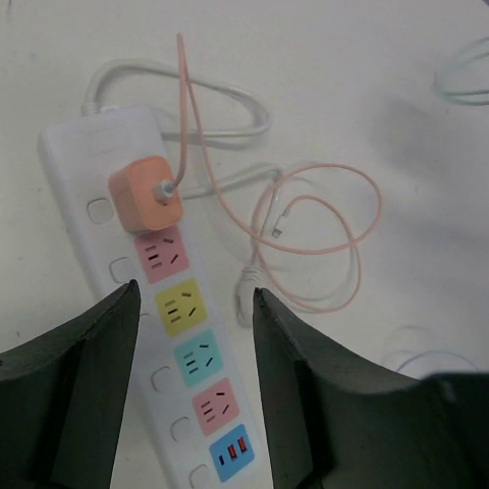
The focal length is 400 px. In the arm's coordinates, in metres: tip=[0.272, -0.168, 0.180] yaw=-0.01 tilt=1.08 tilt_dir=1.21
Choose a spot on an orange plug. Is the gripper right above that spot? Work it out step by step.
Orange plug: pixel (132, 185)
Going straight down, the gripper lands at: (82, 287)
Error right in the image ≈ 0.006 m
Error up in the image ≈ 0.059 m
Image right, in the arm's axes = (cos(yaw), sin(yaw)) = (cos(-0.01), sin(-0.01)) = (1.000, -0.010)
Image up, in the arm's axes = (-sin(yaw), cos(yaw)) = (0.010, 1.000)
Move = error right · image right + error up · image up = 0.006 · (1.000, -0.010) + 0.059 · (0.010, 1.000) = (0.007, 0.059) m
Goal = tip + move = (0.272, -0.168) + (0.007, 0.059) = (0.279, -0.109) m
Distance to move = √(0.007² + 0.059²) = 0.059 m
Lined up (within 0.02 m)? 0.059 ≥ 0.02, so no
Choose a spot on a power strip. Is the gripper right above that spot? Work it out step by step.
Power strip: pixel (186, 381)
Going straight down, the gripper lands at: (82, 287)
Error right in the image ≈ 0.071 m
Error up in the image ≈ -0.067 m
Image right, in the arm's axes = (cos(yaw), sin(yaw)) = (cos(-0.01), sin(-0.01)) = (1.000, -0.010)
Image up, in the arm's axes = (-sin(yaw), cos(yaw)) = (0.010, 1.000)
Move = error right · image right + error up · image up = 0.071 · (1.000, -0.010) + (-0.067) · (0.010, 1.000) = (0.070, -0.068) m
Goal = tip + move = (0.272, -0.168) + (0.070, -0.068) = (0.342, -0.236) m
Distance to move = √(0.070² + (-0.068)²) = 0.098 m
Lined up (within 0.02 m)? 0.098 ≥ 0.02, so no
